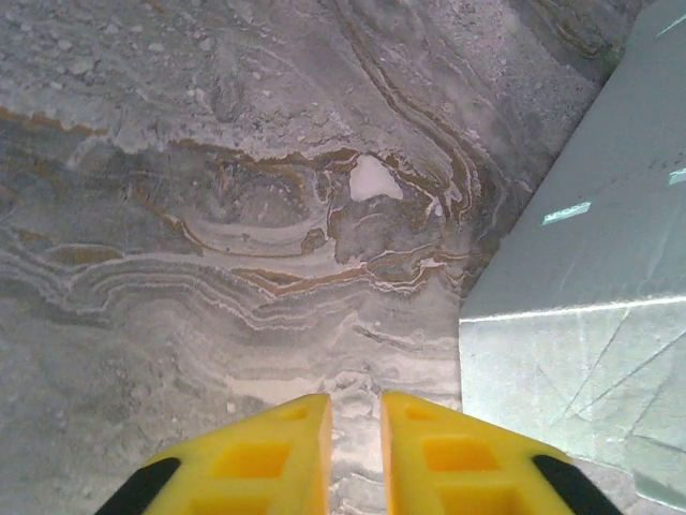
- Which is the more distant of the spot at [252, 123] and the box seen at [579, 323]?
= spot at [252, 123]
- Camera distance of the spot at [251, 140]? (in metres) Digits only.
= 0.138
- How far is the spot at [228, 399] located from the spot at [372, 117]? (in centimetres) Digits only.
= 11.1
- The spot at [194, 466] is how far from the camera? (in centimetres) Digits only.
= 6.2
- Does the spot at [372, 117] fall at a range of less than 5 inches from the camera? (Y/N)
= N
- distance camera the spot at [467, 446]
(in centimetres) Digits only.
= 7.0
